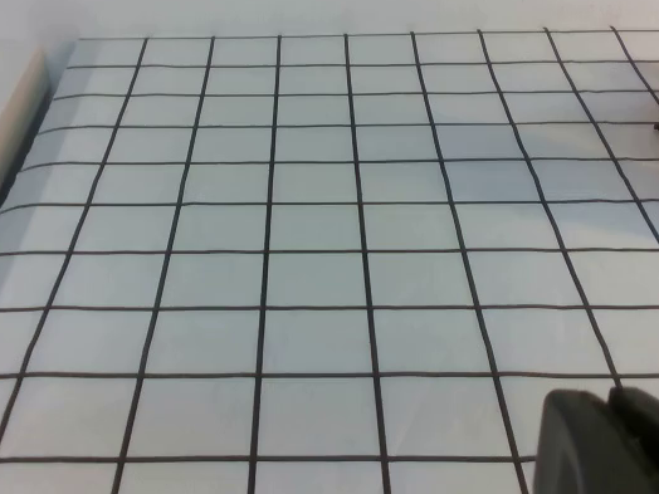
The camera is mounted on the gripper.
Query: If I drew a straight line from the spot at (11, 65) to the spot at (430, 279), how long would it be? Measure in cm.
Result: 35.9 cm
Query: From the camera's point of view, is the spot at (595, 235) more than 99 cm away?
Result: no
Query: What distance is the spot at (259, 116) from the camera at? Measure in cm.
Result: 50.0 cm
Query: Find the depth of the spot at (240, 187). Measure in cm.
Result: 43.8 cm
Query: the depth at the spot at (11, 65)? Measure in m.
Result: 0.551 m
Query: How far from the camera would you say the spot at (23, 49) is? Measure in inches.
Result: 22.6 in
